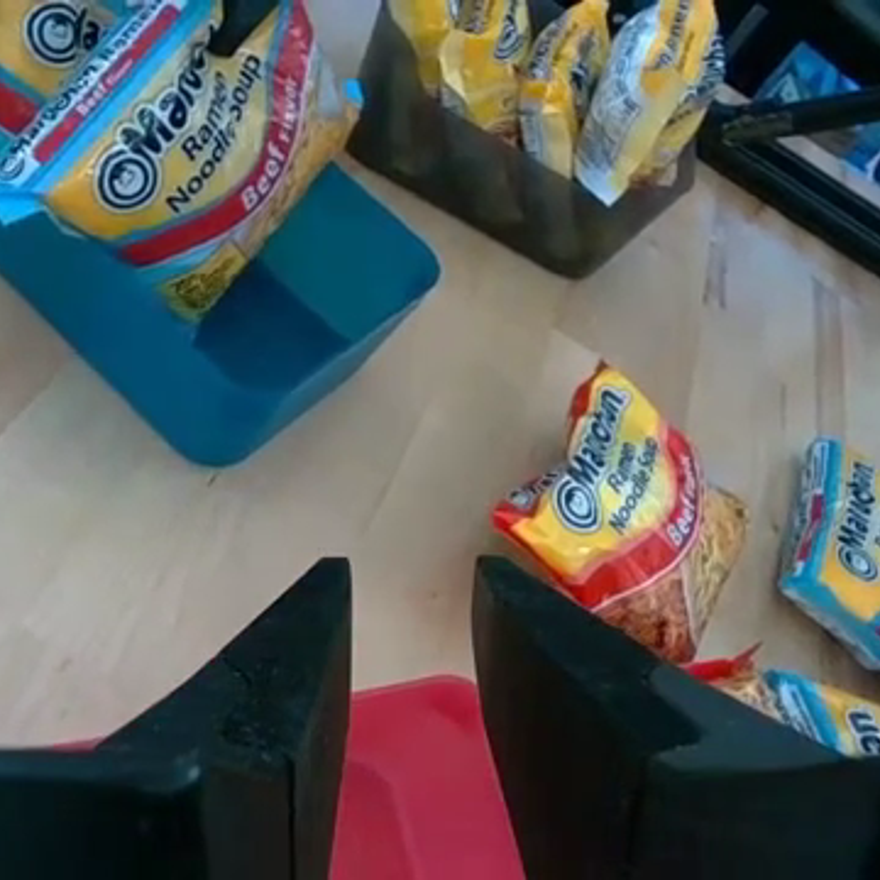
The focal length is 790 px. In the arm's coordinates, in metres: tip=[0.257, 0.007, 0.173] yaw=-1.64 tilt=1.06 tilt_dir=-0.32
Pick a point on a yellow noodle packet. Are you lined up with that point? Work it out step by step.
Yellow noodle packet: at (568, 52)
Going straight down, the gripper lands at: (130, 842)
Error right in the picture ≈ 0.150 m
Error up in the picture ≈ 0.379 m
Picture right, in the arm's axes = (cos(yaw), sin(yaw)) = (cos(-1.64), sin(-1.64)) = (-0.069, -0.998)
Picture up, in the arm's axes = (-sin(yaw), cos(yaw)) = (0.998, -0.069)
Move = error right × picture right + error up × picture up = 0.150 × (-0.069, -0.998) + 0.379 × (0.998, -0.069) = (0.368, -0.176) m
Goal = tip + move = (0.257, 0.007) + (0.368, -0.176) = (0.625, -0.169) m
Distance to move = √(0.368² + (-0.176)²) = 0.408 m
Lined up (within 0.02 m)? 0.408 ≥ 0.02, so no
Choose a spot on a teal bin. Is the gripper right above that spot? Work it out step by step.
Teal bin: at (292, 306)
Going straight down, the gripper lands at: (130, 842)
Error right in the picture ≈ 0.038 m
Error up in the picture ≈ 0.238 m
Picture right, in the arm's axes = (cos(yaw), sin(yaw)) = (cos(-1.64), sin(-1.64)) = (-0.069, -0.998)
Picture up, in the arm's axes = (-sin(yaw), cos(yaw)) = (0.998, -0.069)
Move = error right × picture right + error up × picture up = 0.038 × (-0.069, -0.998) + 0.238 × (0.998, -0.069) = (0.235, -0.054) m
Goal = tip + move = (0.257, 0.007) + (0.235, -0.054) = (0.492, -0.047) m
Distance to move = √(0.235² + (-0.054)²) = 0.241 m
Lined up (within 0.02 m)? 0.241 ≥ 0.02, so no
